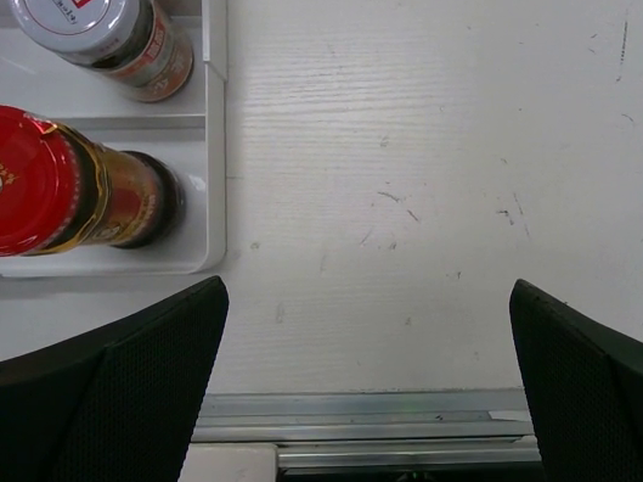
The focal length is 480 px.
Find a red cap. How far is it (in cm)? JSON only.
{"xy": [37, 162], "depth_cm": 20.3}
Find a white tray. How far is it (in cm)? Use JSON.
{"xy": [180, 129], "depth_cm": 34.0}
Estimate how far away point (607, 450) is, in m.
0.08
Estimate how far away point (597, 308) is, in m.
0.35
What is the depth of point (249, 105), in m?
0.34
